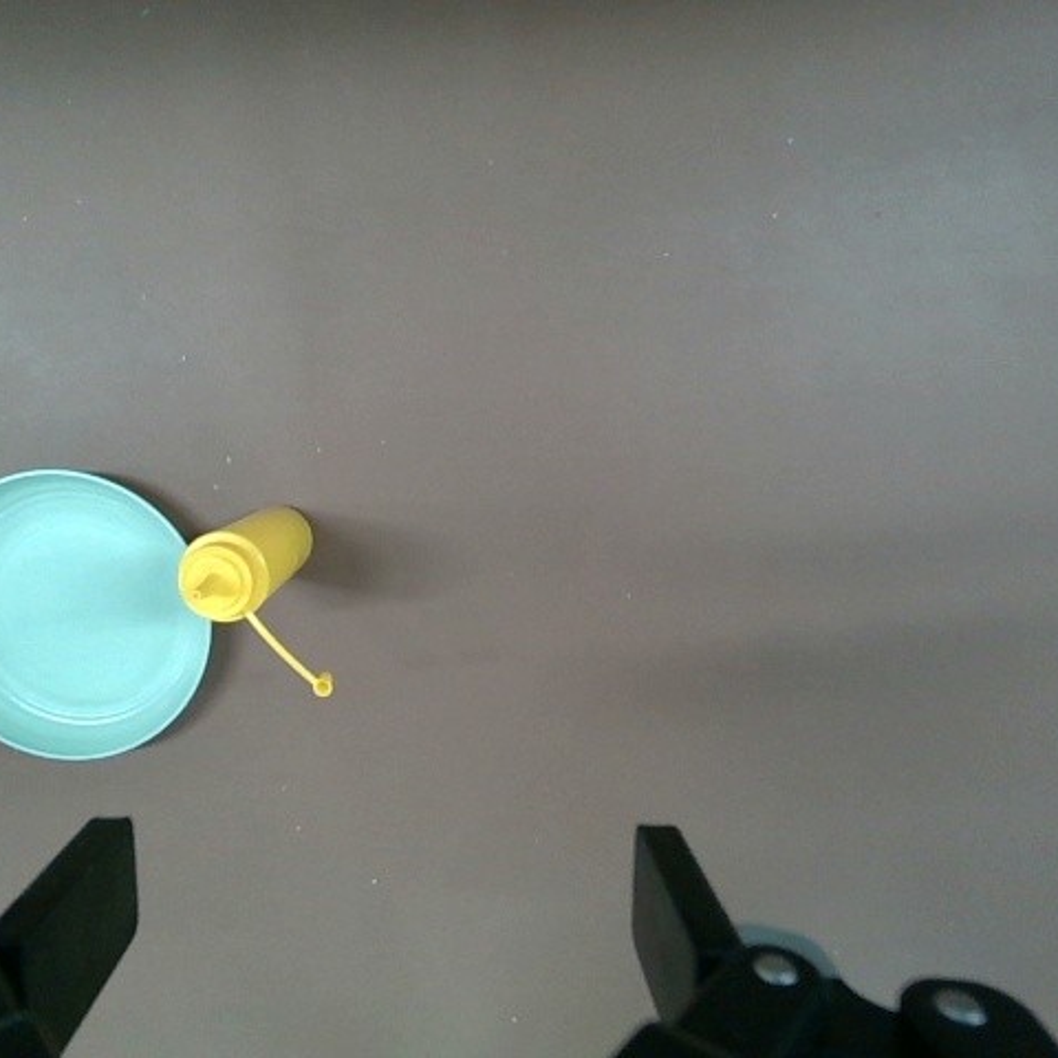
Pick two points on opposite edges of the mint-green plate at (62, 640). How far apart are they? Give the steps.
Physical size ~ 19.8 cm
Edge pixels: (14, 475), (105, 755)
Size in pixels = sqrt((105 - 14)**2 + (755 - 475)**2) = 294 px
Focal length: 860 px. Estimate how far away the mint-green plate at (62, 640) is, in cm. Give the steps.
Depth = focal length * physical size / size in pixels = 860 * 19.8 / 294 = 57.9 cm
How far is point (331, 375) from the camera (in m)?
0.560
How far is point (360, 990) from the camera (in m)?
0.630
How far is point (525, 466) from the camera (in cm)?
56.7
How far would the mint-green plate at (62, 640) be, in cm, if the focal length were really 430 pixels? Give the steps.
Depth = focal length * physical size / size in pixels = 430 * 19.8 / 294 = 29.0 cm
